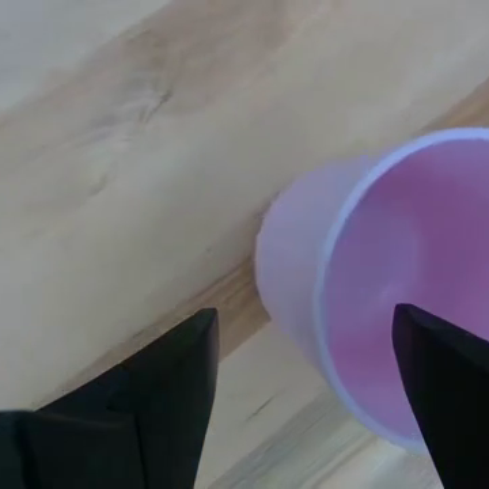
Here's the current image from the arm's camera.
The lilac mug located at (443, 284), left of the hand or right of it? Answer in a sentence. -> The lilac mug located at (443, 284) is positioned to the gripper's right.
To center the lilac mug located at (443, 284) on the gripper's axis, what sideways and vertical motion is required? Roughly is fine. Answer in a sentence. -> To line the gripper up with the lilac mug located at (443, 284) in its own frame, it should move 6cm right and 2cm down.
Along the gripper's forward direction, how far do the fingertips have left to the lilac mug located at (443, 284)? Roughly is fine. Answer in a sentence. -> The forward offset of the lilac mug located at (443, 284) from the gripper's fingertips along the approach axis is 7cm.
